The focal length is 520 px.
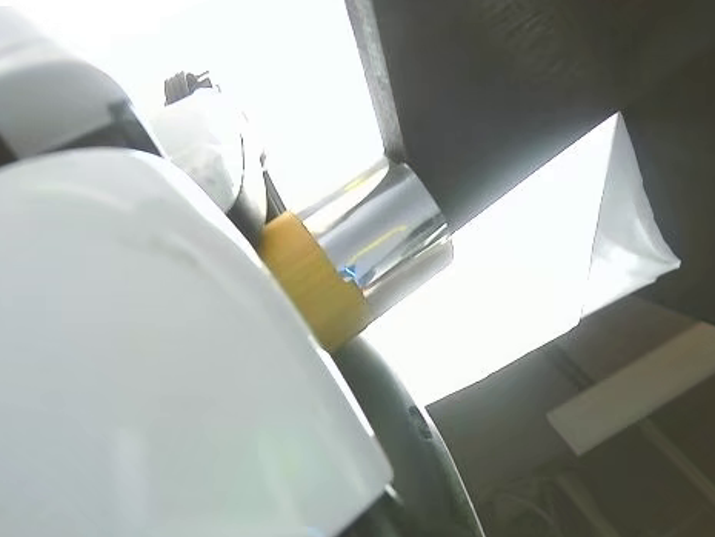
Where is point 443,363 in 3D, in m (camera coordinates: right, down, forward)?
(0.116, 0.128, 0.678)

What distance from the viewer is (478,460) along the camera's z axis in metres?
1.900

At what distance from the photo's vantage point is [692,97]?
0.533 meters

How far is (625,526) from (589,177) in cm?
180.2

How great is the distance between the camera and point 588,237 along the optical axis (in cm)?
61.4

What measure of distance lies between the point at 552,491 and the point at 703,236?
5.152 feet

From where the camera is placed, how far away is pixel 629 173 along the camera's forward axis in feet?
1.887

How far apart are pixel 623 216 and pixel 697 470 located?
1.757m

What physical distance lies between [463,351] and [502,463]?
1.444 m

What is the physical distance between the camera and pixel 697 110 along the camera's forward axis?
1.775ft

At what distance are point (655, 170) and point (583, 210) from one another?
94 mm

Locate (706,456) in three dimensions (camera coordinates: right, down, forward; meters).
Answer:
(1.359, 0.716, 1.812)

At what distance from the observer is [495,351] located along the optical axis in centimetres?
70.0

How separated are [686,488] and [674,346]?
553mm

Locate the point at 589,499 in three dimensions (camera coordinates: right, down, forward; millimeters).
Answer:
(917, 901, 1855)

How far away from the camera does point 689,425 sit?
1.879m

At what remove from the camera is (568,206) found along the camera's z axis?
0.570 meters

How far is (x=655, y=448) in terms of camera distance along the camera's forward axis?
1.883m
